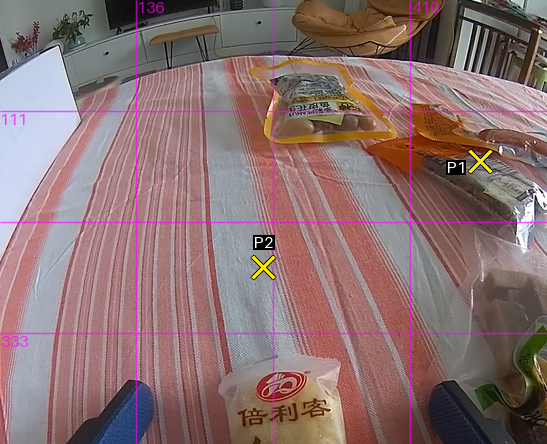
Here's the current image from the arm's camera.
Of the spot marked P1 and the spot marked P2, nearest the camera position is the spot marked P2.
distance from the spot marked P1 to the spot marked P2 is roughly 16.8 cm
